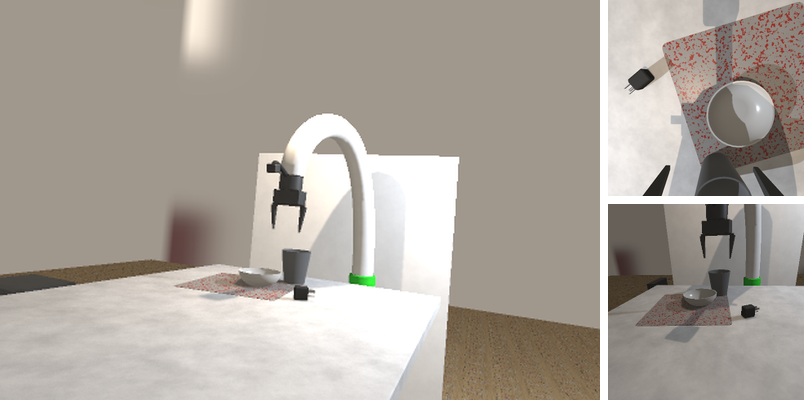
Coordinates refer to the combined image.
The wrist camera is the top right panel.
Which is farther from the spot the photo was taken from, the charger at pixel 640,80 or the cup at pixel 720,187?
The cup is the farther one.
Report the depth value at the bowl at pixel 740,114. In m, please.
About 0.316m from the camera.
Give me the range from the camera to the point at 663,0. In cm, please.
That's 28.5cm.
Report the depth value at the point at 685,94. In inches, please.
It's roughly 12.2in from the lens.
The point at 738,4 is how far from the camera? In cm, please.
That's 29.0cm.
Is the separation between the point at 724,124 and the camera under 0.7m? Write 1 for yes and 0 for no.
1
